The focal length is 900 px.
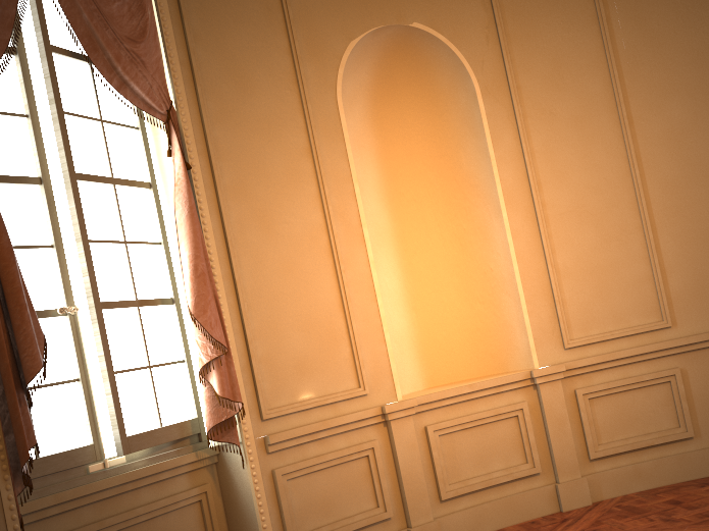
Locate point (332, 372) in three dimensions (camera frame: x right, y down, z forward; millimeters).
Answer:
(-124, 600, 5068)

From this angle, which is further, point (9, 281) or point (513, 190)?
point (513, 190)

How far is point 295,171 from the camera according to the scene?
5.19 m

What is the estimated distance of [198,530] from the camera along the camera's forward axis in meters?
4.63

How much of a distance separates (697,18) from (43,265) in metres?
4.17

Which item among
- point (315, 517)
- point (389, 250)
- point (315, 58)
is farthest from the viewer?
point (389, 250)

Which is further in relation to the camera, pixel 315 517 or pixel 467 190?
pixel 467 190

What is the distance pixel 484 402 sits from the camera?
544 centimetres

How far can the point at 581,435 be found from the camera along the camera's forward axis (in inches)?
218

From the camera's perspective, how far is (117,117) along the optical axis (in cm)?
478

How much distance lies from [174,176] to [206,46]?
0.80 meters

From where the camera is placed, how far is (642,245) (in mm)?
5650

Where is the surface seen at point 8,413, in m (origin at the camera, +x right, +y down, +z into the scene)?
(-1.39, 0.60, 3.75)

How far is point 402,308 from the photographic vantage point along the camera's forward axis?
5821 mm

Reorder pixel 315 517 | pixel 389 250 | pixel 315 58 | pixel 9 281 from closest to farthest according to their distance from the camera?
pixel 9 281
pixel 315 517
pixel 315 58
pixel 389 250

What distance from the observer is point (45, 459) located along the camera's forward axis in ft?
13.2

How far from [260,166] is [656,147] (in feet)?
8.28

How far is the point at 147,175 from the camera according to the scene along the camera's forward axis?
489 cm

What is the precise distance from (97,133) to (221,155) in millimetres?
649

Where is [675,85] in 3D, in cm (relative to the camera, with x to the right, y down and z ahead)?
(205, -115, 568)

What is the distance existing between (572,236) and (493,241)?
505mm

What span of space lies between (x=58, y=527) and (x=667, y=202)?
157 inches

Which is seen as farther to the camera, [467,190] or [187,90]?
[467,190]
